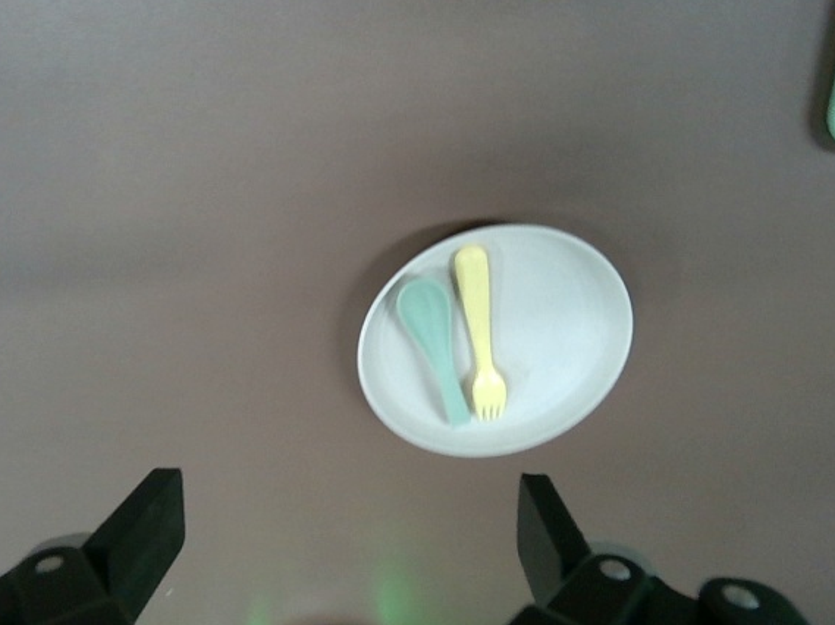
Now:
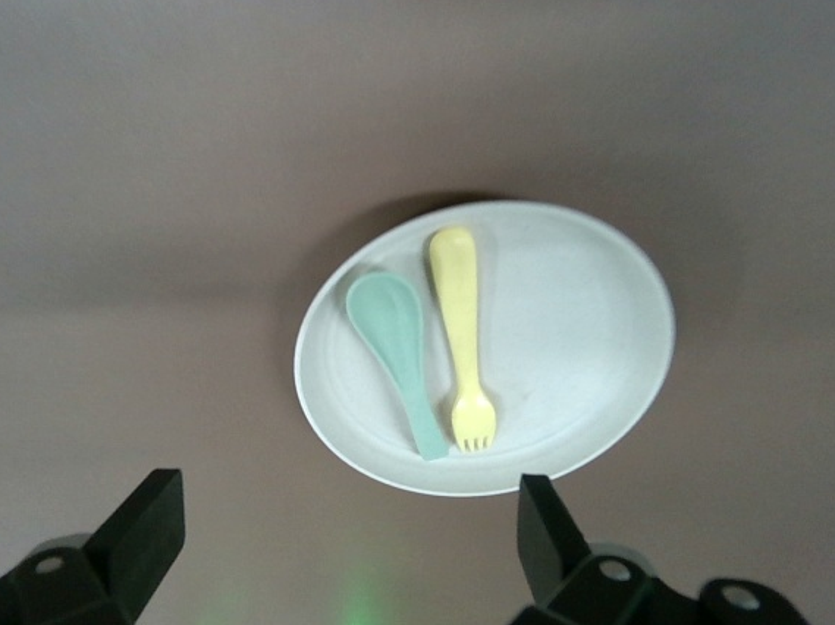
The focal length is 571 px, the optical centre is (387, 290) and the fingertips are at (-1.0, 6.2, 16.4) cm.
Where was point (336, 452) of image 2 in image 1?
[386, 423]
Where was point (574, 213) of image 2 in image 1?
[556, 231]
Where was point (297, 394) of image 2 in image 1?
[359, 377]
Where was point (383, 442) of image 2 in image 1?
[420, 414]
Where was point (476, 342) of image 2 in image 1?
[489, 332]
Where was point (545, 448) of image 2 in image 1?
[544, 413]
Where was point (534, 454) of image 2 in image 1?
[536, 418]
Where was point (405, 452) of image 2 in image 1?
[437, 422]
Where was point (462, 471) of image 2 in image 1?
[481, 436]
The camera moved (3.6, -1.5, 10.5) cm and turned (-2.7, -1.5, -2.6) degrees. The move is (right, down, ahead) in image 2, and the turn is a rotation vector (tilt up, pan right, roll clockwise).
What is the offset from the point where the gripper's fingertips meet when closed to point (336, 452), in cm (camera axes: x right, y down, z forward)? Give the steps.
Same point in image 1: (386, 423)
Lens distortion: small
With the camera's turn undone = (386, 423) rotated by (2.7, 1.5, 2.6) degrees = (396, 395)
Parallax in x = 396 − 336 = 60 px
Pixels from centre = 396 − 387 = 9 px
Depth = (focal length × move right − pixels from centre × move ahead) ÷ parallax = (571 × 3.6 − 9 × 10.5) ÷ 60 = (2055.6 − 94.5) ÷ 60 = 1961.1 ÷ 60 = 32.7 cm
Right of the camera = (x − centre x) × depth ÷ focal length = (336 − 387) × 32.7 ÷ 571 = -2.9 cm
Down from the camera = (y − centre y) × depth ÷ focal length = (452 − 290) × 32.7 ÷ 571 = 9.3 cm
Offset = (right, down, depth) − fingertips = (-2.9, 9.3, 32.7) − (-1.0, 6.2, 16.4) = (-1.9, 3.1, 16.3) cm
Would the fingertips close on that exact spot? no
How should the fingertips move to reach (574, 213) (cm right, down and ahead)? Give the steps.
Same point in image 1: (556, 231)
Lens distortion: small
With the camera's turn undone = (556, 231) rotated by (2.7, 1.5, 2.6) degrees = (577, 211)
Parallax in x = 577 − 574 = 3 px, too small to triangulate
Depth by eye ≈ 26.0 cm
Right of the camera = (x − centre x) × depth ÷ focal length = (574 − 387) × 26.0 ÷ 571 = 8.5 cm
Down from the camera = (y − centre y) × depth ÷ focal length = (213 − 290) × 26.0 ÷ 571 = -3.5 cm
Offset = (right, down, depth) − fingertips = (8.5, -3.5, 26.0) − (-1.0, 6.2, 16.4) = (9.5, -9.7, 9.6) cm
Would the fingertips close on that exact spot? no
